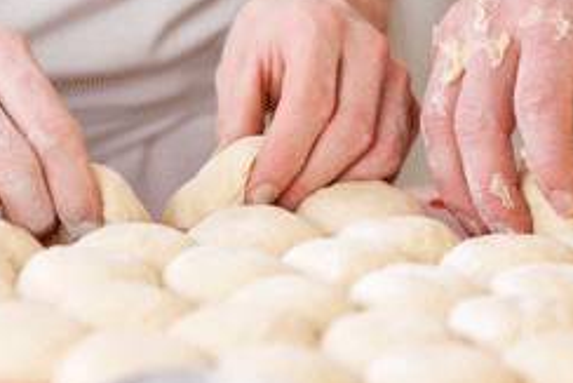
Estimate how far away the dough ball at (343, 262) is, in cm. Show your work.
Edge pixels: (290, 249), (404, 261)
Physical size ≈ 4.5 cm
Apparent size = sqrt((404 - 290)^2 + (261 - 249)^2) = 115 px
Focal length ≈ 3490 px
Distance = focal length * physical size / apparent size = 3490 * 4.5 / 115 = 136.6 cm
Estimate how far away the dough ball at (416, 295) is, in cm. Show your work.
Edge pixels: (361, 278), (478, 294)
Physical size ≈ 4.5 cm
Apparent size = sqrt((478 - 361)^2 + (294 - 278)^2) = 118 px
Distance = focal length * physical size / apparent size = 3490 * 4.5 / 118 = 133.1 cm
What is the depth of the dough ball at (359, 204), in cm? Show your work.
Edge pixels: (300, 216), (407, 192)
Physical size ≈ 4.6 cm
Apparent size = sqrt((407 - 300)^2 + (216 - 192)^2) = 110 px
Distance = focal length * physical size / apparent size = 3490 * 4.6 / 110 = 145.9 cm
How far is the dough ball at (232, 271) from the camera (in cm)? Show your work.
Edge pixels: (162, 278), (286, 268)
Physical size ≈ 4.8 cm
Apparent size = sqrt((286 - 162)^2 + (278 - 268)^2) = 124 px
Distance = focal length * physical size / apparent size = 3490 * 4.8 / 124 = 135.1 cm
